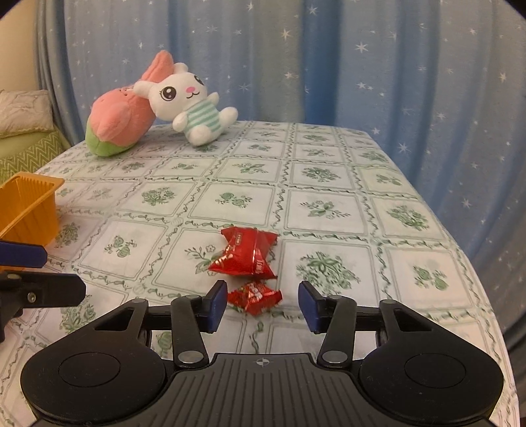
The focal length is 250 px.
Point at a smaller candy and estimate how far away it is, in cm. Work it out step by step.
Location: (254, 297)
Opposite edges: (247, 283), (262, 311)
Apparent size = √((262 − 247)² + (311 − 283)²) = 32 px
Actual size ≈ 2.2 cm
Depth = focal length × actual size ÷ apparent size = 250 × 2.2 ÷ 32 = 17.2 cm
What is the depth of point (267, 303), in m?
0.161
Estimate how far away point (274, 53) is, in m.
0.477
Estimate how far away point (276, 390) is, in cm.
4.6
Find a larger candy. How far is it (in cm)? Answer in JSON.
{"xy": [243, 257], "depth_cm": 17.9}
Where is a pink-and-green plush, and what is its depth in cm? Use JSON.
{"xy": [121, 116], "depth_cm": 34.5}
